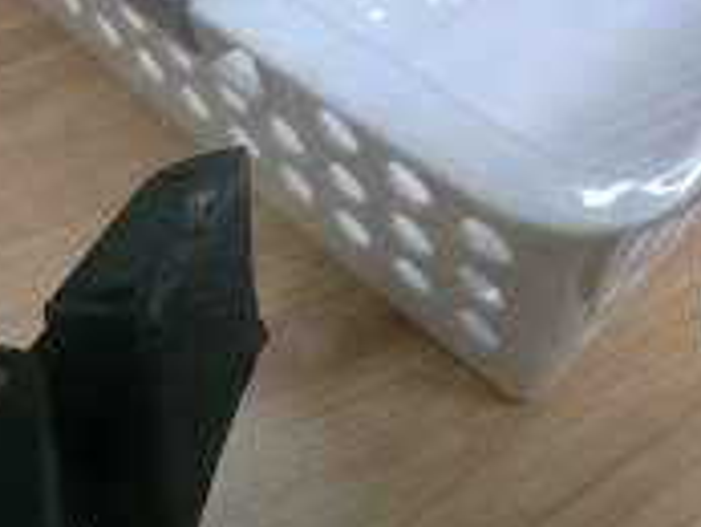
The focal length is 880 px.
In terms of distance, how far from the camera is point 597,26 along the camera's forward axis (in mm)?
215

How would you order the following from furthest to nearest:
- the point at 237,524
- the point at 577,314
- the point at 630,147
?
the point at 630,147
the point at 237,524
the point at 577,314

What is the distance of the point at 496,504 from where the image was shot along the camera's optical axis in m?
0.162

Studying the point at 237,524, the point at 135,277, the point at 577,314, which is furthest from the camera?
the point at 237,524

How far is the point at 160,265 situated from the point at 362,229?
0.276ft

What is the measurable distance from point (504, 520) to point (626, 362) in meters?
0.040

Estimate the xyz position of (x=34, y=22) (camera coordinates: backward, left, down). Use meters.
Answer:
(-0.227, 0.081, -0.062)

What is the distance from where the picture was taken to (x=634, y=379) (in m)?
0.171

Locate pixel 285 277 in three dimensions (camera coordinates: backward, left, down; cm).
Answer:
(-18.7, 1.3, 0.3)

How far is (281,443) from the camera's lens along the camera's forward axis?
17.0 cm

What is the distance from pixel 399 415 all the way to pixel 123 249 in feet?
0.326

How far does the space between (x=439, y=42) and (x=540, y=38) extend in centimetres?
2.5

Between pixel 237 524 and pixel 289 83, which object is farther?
pixel 237 524

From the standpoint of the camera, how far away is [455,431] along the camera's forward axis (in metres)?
0.169

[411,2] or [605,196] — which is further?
[411,2]

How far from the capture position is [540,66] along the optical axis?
0.687 feet

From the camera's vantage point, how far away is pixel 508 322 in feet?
0.445

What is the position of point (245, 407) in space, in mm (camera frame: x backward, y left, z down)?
(-174, 20, 27)

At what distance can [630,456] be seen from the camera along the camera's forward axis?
164mm

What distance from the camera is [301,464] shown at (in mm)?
168

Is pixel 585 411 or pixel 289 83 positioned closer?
pixel 289 83

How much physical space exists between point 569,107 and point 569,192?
116mm

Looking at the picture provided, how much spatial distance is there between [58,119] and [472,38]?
102mm
